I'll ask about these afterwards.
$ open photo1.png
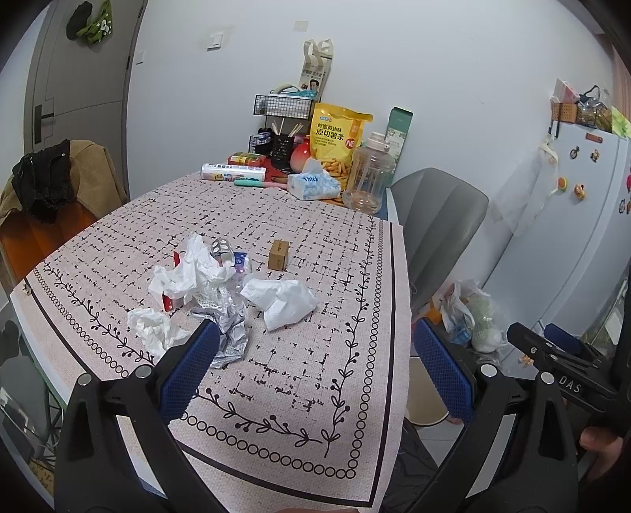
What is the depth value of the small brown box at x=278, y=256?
About 380 mm.
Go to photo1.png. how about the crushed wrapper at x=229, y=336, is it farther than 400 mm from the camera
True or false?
False.
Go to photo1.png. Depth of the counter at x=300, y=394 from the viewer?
Maybe 230 mm.
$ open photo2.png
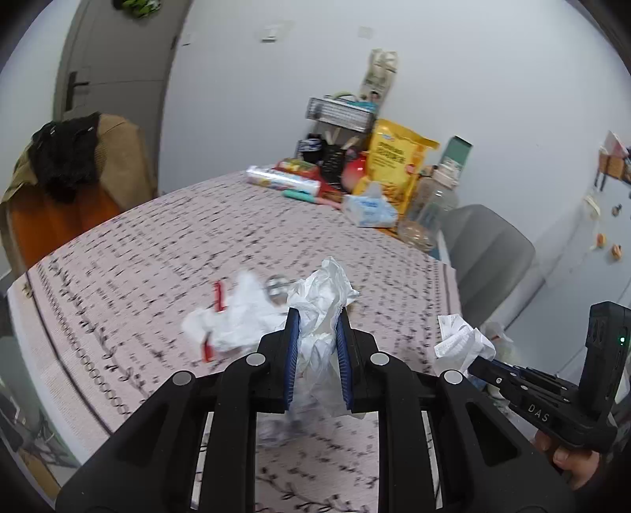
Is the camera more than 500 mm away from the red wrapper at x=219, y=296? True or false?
False.
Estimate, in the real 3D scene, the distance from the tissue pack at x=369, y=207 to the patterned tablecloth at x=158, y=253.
roughly 475 mm
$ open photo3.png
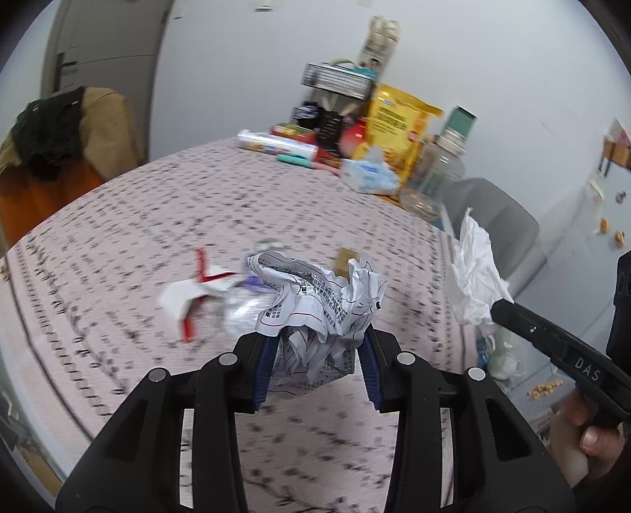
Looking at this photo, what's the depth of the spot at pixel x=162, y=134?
Roughly 1318 mm from the viewpoint.
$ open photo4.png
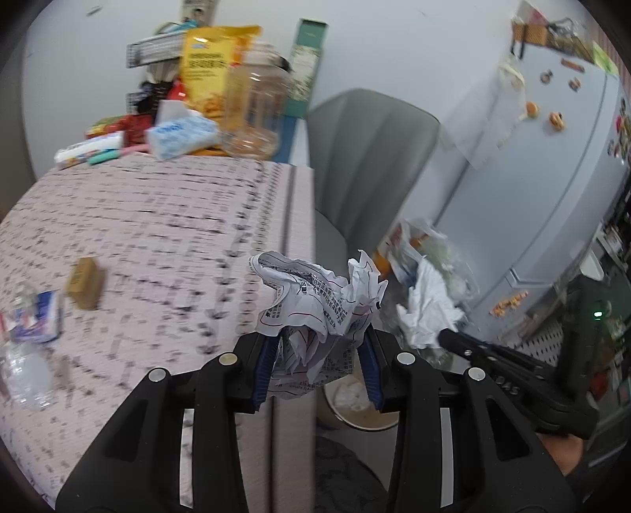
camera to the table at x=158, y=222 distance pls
267 mm.
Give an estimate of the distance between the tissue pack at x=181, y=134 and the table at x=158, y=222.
216 mm
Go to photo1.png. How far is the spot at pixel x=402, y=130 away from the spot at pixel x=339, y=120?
Roughly 311 mm.
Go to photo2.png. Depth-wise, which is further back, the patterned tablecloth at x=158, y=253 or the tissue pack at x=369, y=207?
The tissue pack is deeper.
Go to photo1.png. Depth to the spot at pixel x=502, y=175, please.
About 872 mm from the camera.
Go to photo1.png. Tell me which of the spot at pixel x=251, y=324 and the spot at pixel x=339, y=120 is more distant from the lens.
The spot at pixel x=339, y=120.
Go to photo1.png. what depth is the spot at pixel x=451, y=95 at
Looks like 778 mm.
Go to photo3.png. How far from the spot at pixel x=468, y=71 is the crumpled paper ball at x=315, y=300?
Estimated: 1091 mm.
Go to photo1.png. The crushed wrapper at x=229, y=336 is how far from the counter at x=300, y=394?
Just about 100 mm.
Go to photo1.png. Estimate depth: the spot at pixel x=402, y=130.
866 mm from the camera.
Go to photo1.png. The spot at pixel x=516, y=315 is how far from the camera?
Around 807 mm.
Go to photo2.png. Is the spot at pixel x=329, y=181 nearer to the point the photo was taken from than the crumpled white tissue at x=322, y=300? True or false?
False.
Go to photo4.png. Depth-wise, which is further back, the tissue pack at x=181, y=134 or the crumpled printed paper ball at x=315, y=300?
The tissue pack is the farther one.
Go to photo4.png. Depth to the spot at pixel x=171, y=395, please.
61 mm or so.
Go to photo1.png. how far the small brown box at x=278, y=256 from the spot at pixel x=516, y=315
About 1116 mm apart.
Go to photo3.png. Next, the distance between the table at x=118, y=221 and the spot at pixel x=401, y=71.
About 1041 mm.
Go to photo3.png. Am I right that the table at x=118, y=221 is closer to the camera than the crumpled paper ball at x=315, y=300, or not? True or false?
False.
